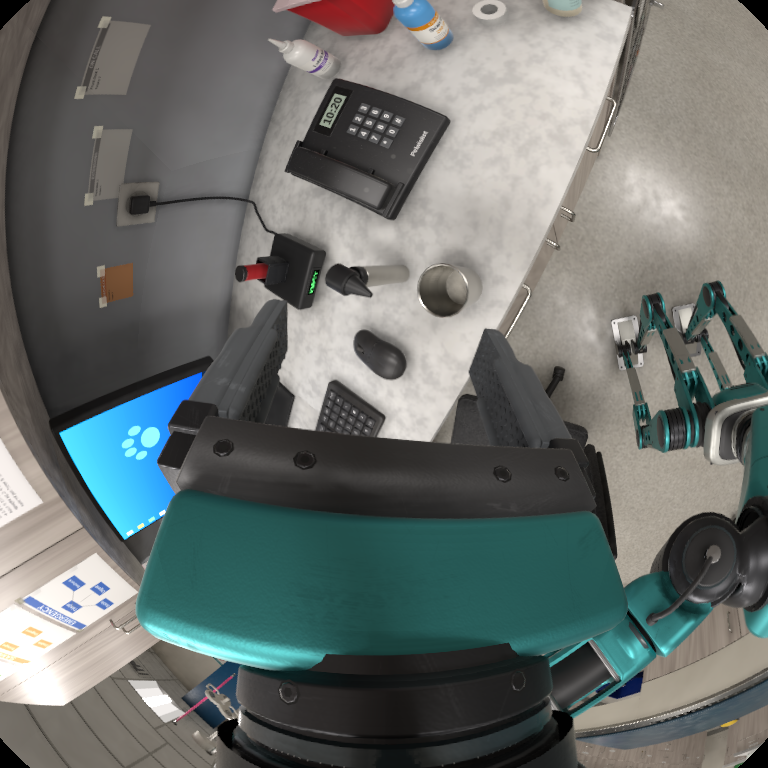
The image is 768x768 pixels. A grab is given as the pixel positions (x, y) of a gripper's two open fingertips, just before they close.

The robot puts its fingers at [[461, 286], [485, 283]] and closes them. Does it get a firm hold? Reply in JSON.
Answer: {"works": true}

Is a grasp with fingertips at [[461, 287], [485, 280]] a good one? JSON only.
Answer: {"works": true}

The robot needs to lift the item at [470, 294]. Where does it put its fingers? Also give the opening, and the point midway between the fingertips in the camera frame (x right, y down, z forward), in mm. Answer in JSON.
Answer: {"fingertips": [[461, 287], [486, 284]], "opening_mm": 33, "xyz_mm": [112, -123, 370]}

